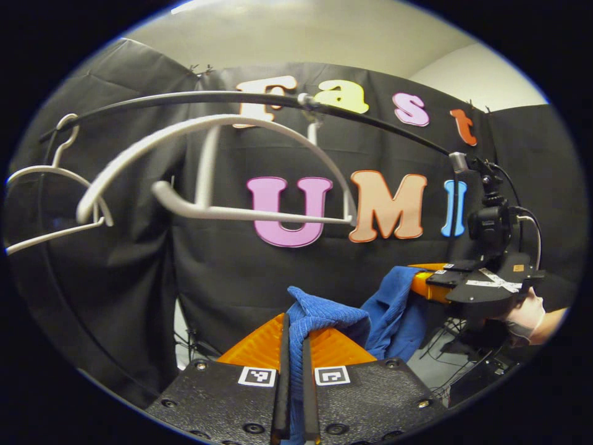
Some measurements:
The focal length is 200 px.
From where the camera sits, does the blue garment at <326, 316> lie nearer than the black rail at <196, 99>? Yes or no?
Yes.
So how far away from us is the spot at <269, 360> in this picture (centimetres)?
About 7.4 cm from the camera.
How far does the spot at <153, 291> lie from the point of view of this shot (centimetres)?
55.4 cm or so.
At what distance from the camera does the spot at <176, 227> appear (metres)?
Somewhere near 0.719 m.
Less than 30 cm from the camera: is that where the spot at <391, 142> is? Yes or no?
No.
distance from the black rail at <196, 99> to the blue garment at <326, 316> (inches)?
approx 10.6 in
